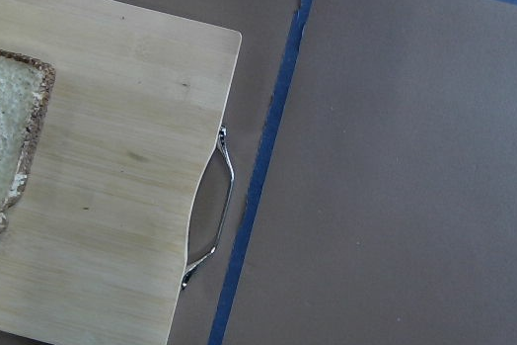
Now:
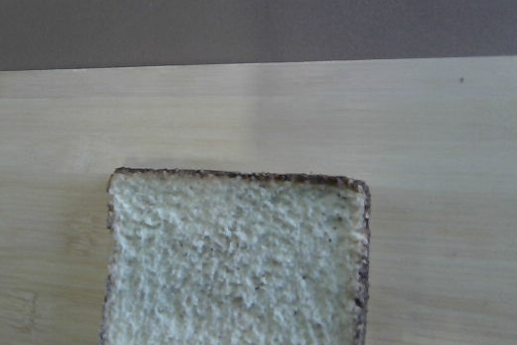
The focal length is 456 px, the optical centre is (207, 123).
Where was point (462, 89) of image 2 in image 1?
[123, 23]
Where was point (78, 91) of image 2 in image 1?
out of view
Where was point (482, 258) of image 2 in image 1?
[106, 119]
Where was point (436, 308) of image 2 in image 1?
[76, 141]
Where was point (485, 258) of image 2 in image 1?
[107, 119]
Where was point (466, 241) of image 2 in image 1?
[100, 109]
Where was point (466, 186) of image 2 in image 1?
[108, 79]
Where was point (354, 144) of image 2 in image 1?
[56, 42]
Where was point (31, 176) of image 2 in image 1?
out of view
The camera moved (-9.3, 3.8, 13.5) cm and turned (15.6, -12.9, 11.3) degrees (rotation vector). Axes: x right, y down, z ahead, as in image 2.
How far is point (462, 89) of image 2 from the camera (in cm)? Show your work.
Same point in image 1: (123, 23)
Lens distortion: small
Without the rotation = (123, 23) rotated by (-15.6, 12.9, -11.3) degrees = (222, 157)
Shift in x = 222 - 462 = -240 px
Pixels from centre = 222 - 207 = 15 px
Depth = (focal length × move right - pixels from centre × move ahead) / shift = (456 × (-9.3) - 15 × 13.5) / (-240) = (-4240.8 - 202.5) / (-240) = -4443.3 / (-240) = 18.5 cm
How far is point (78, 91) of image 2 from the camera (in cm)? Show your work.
Same point in image 1: out of view, so can't triangulate
Estimated depth ≈ 23.6 cm
